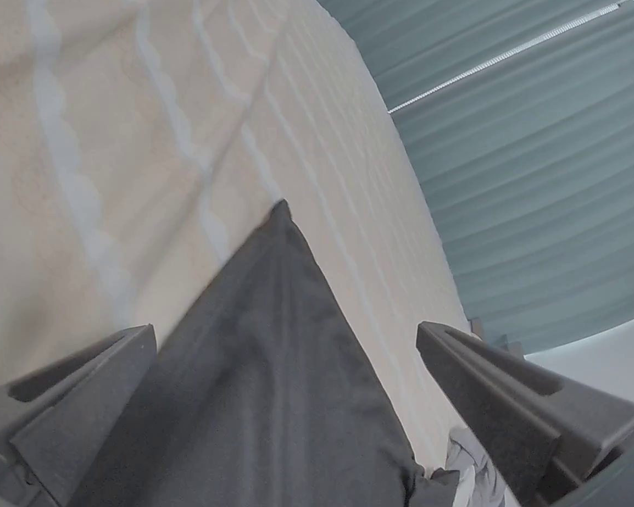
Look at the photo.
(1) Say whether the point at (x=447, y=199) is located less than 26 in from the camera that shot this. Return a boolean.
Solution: false
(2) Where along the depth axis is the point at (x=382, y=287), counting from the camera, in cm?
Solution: ~40.7 cm
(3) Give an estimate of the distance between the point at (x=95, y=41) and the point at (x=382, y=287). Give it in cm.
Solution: ~40.9 cm
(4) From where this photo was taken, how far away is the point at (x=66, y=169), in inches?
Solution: ~3.7 in
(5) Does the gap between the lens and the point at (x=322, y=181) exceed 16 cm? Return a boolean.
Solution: true
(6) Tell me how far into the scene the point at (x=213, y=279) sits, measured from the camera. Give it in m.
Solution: ~0.163 m
